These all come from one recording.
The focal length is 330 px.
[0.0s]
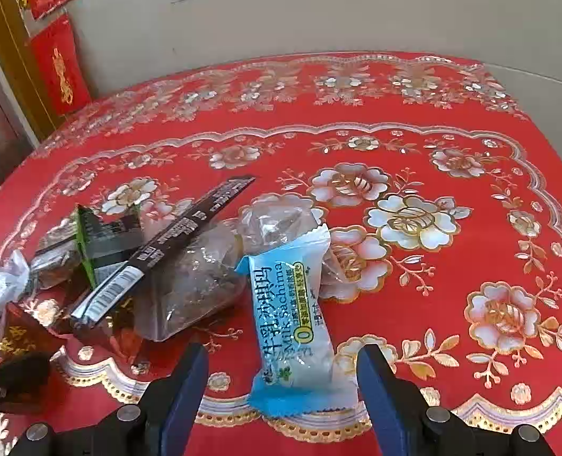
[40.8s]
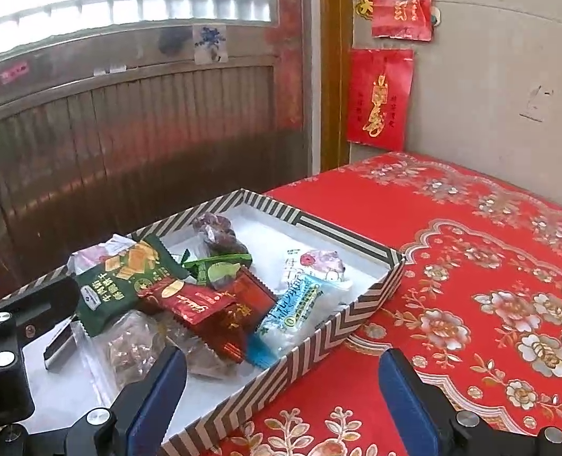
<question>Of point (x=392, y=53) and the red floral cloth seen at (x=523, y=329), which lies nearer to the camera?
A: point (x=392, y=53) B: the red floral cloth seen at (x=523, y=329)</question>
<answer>B</answer>
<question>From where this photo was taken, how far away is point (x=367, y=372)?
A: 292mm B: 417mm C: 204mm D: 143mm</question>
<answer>C</answer>
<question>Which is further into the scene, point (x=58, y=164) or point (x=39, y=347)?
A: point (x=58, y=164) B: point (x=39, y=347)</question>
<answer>A</answer>
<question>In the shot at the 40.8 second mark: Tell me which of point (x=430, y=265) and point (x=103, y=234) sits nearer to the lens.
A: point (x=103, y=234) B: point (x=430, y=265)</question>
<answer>B</answer>
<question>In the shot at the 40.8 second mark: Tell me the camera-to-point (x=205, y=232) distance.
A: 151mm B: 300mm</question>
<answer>B</answer>
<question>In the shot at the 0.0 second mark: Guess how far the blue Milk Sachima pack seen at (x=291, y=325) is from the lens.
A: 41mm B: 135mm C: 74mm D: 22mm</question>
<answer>B</answer>
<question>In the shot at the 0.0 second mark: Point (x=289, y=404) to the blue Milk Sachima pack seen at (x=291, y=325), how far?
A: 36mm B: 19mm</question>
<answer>A</answer>
